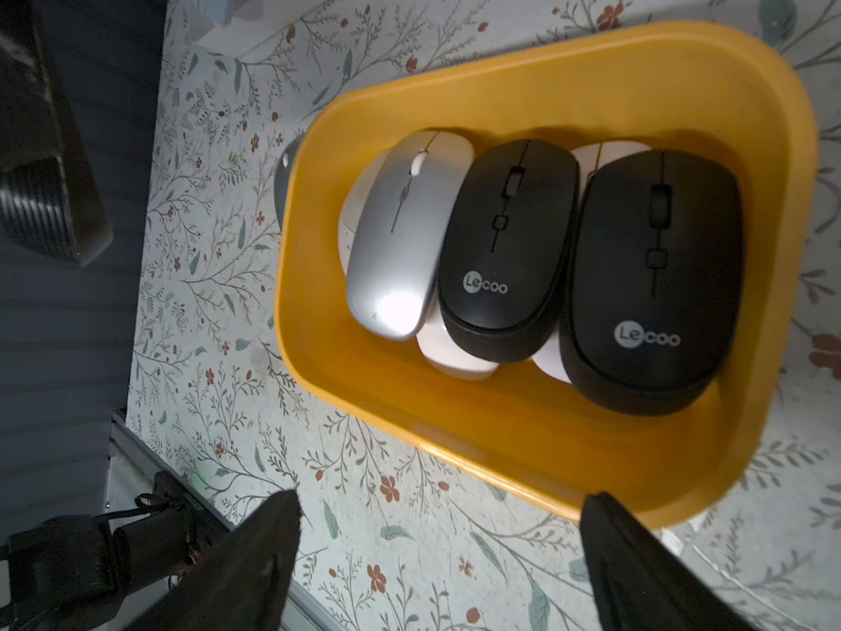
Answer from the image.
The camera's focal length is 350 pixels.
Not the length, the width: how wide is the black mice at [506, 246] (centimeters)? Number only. 5.6
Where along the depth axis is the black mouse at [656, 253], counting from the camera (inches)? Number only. 5.1
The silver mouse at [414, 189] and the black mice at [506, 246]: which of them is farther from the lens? silver mouse
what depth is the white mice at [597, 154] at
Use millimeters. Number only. 164
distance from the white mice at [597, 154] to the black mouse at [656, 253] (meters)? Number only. 0.060
